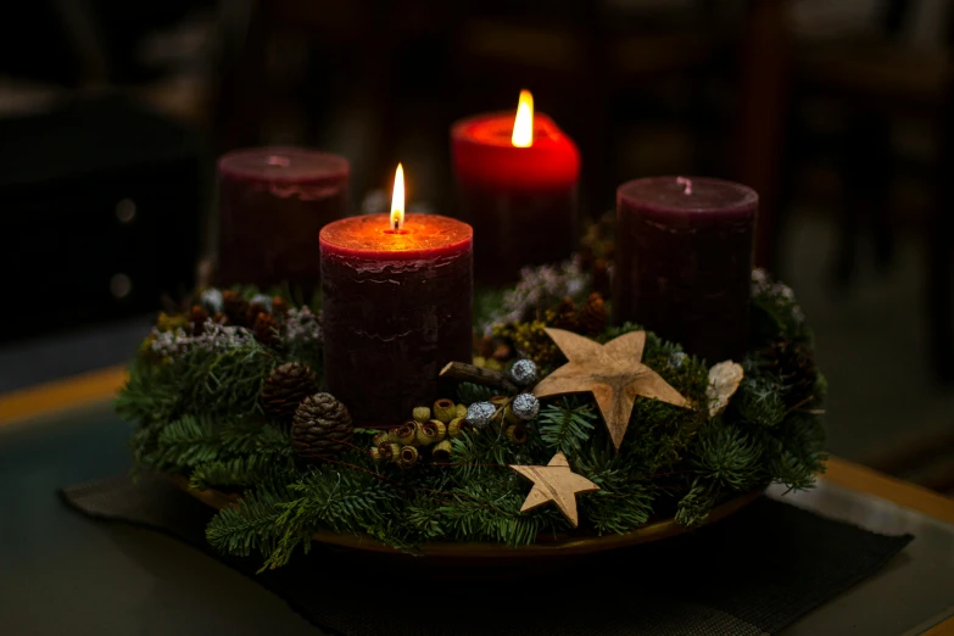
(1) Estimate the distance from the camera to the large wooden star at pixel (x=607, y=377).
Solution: 0.758m
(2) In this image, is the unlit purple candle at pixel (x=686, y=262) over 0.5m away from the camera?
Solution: yes
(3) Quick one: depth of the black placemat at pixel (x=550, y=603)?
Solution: 0.780m
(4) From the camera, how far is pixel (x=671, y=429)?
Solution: 0.753m
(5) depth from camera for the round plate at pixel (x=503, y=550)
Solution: 0.728m
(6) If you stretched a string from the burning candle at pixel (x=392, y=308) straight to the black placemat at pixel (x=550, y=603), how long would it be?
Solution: 0.158m
